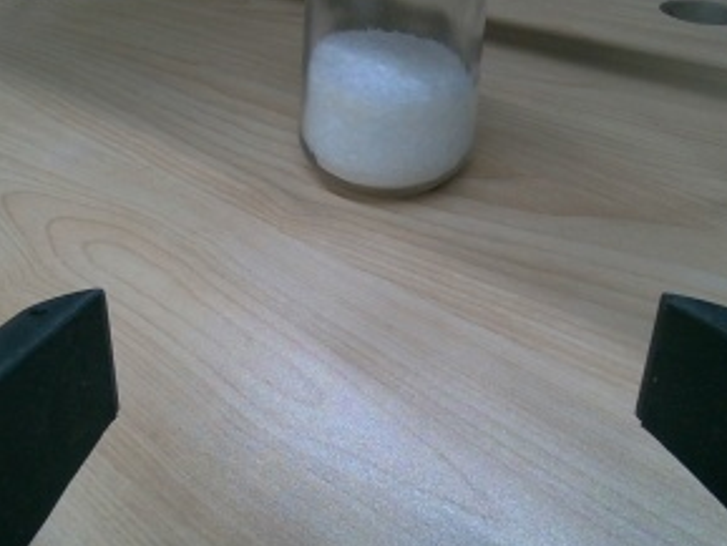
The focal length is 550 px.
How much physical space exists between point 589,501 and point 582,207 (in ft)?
0.32

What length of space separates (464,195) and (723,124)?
116 mm

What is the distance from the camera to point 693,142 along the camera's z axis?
208mm

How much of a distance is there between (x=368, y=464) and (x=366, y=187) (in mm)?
87

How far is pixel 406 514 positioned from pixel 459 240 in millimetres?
83

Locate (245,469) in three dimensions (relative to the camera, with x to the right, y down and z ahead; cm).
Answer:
(-2.4, 4.0, 11.1)

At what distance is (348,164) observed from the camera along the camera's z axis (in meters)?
0.17

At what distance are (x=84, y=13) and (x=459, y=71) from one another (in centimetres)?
24.7

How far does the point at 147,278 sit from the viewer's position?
0.487 ft

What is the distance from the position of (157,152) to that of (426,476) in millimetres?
147

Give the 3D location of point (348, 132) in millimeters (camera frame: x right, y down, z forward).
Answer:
(-5, -41, 158)

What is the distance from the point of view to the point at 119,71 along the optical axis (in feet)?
0.79

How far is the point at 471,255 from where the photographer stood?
159 mm

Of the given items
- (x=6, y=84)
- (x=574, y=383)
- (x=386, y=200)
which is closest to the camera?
(x=574, y=383)

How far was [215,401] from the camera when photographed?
0.12m

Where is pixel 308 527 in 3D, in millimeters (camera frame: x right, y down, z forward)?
(-11, 48, 103)

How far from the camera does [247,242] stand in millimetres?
160

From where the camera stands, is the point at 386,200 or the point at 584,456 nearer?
the point at 584,456

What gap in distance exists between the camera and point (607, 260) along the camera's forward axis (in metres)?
0.16

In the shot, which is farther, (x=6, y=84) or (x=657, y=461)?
(x=6, y=84)

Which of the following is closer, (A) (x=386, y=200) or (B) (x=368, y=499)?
(B) (x=368, y=499)

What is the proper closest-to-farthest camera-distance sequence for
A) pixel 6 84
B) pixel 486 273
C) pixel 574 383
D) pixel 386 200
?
pixel 574 383
pixel 486 273
pixel 386 200
pixel 6 84

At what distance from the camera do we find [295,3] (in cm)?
31.0
